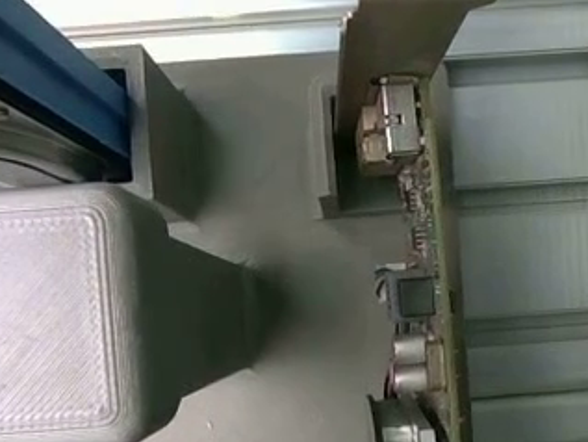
How much deeper does pixel <188, 4> sit in the image than the gpu at <431, 422>? 9.7 centimetres
Compute the depth of pixel <245, 272> in camera coordinates. 21.7 centimetres
Check: the grey printed block at <15, 320> nearer than 20 centimetres to camera? Write 1 for yes and 0 for no. 1
Tell me which of pixel <518, 140> and pixel <43, 273> is more distant from the lens. pixel <518, 140>
Depth reading at pixel <433, 56>? 12.7 centimetres
Estimate how far from the lens pixel <353, 368> is. 21.5 centimetres
